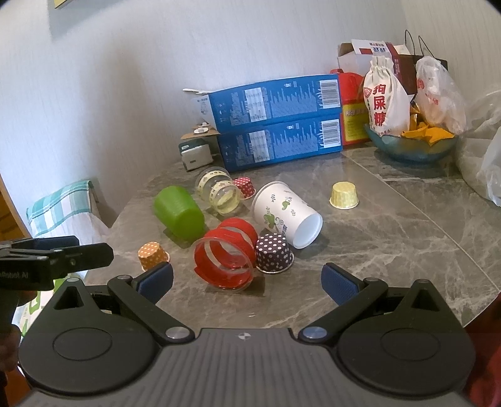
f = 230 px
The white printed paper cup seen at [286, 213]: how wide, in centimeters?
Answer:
5.6 cm
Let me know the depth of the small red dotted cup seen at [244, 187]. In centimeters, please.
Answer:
44.6 cm
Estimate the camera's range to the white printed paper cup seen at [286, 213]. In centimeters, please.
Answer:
28.7 cm
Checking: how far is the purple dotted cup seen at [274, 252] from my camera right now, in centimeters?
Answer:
26.7 cm
